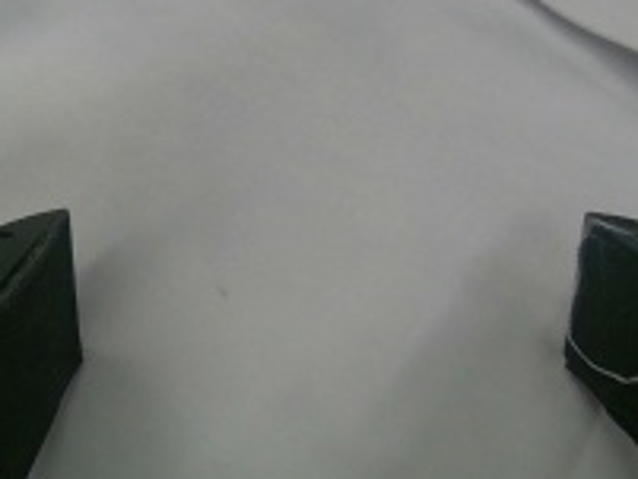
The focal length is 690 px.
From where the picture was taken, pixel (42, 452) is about 94mm away.
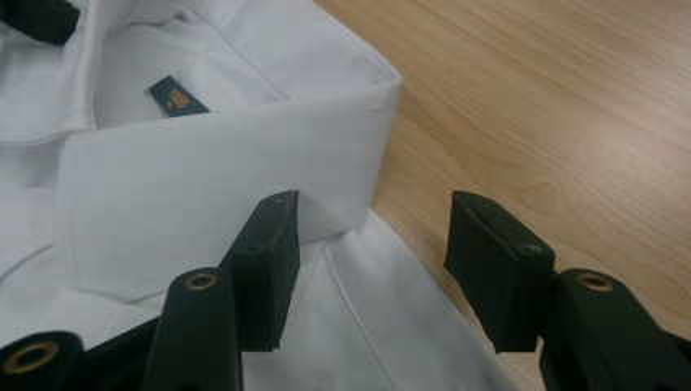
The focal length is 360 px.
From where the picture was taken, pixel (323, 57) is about 126mm away.
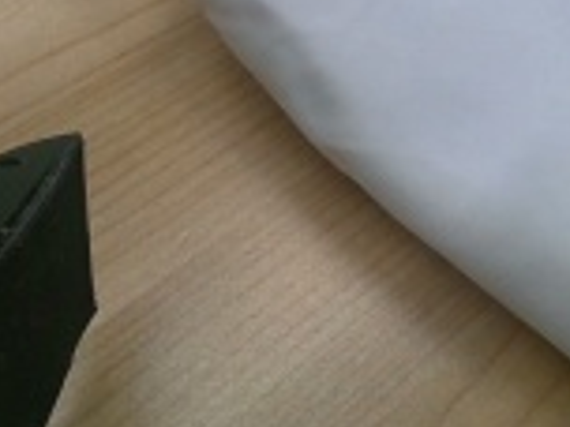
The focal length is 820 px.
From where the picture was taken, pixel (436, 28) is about 133mm away.
